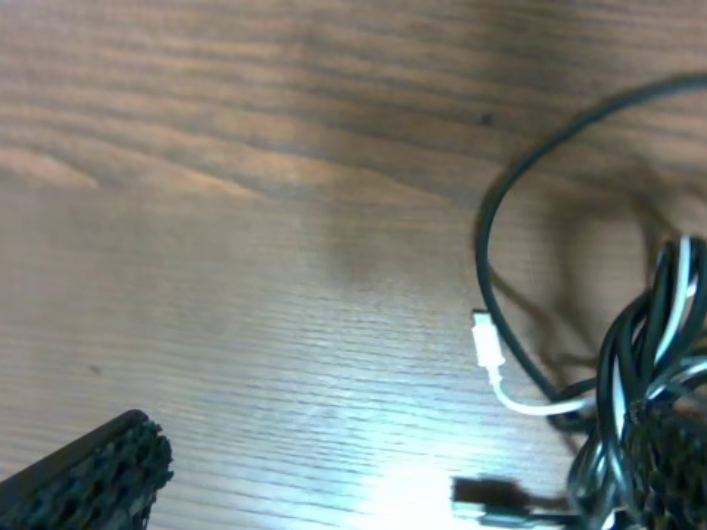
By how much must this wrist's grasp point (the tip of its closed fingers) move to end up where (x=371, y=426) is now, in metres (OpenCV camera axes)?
(0.002, 0.038, 0.119)

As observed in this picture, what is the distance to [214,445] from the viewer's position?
22.4 cm

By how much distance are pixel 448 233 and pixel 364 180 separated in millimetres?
44

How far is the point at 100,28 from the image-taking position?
0.230 metres

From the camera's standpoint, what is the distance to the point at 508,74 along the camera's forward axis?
0.204 metres

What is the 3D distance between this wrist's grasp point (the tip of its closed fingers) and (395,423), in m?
0.123

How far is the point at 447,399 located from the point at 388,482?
46mm

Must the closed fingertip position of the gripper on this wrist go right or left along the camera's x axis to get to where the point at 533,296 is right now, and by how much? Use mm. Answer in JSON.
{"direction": "right", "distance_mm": 72}

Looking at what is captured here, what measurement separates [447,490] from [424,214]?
0.405ft

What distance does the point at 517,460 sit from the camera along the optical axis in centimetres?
20.5

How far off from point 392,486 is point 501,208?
0.436 ft

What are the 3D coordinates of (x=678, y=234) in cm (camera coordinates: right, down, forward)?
(14.0, -1.3, 19.4)

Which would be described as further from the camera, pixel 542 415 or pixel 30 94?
pixel 30 94

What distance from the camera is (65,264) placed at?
0.233m

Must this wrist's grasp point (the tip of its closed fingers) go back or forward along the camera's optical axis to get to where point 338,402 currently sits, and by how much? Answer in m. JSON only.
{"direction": "forward", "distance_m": 0.121}

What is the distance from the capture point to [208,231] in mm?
223

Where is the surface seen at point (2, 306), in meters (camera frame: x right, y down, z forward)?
(-0.165, 0.020, 0.238)

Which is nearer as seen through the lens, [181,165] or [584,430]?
[584,430]

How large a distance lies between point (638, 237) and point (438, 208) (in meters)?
0.087

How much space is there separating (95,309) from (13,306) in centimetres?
4.0

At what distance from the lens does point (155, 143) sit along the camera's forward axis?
0.227 m

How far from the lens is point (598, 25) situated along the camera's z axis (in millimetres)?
198

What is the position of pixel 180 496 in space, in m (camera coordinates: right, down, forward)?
(-0.079, 0.107, 0.226)

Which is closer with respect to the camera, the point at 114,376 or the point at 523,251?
the point at 523,251

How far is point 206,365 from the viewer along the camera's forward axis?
22.4cm
